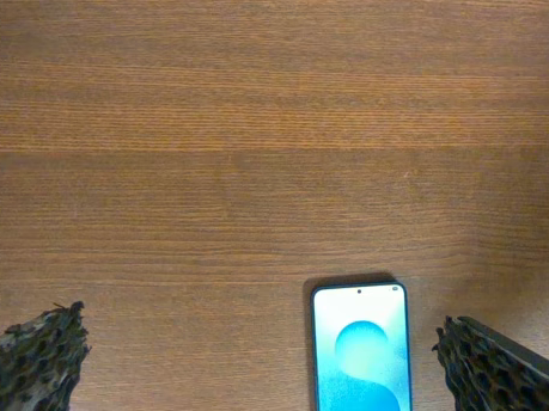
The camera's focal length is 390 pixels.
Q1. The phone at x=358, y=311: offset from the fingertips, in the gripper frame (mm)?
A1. 69 mm to the right, 139 mm down and 160 mm forward

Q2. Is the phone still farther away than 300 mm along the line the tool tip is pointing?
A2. nope

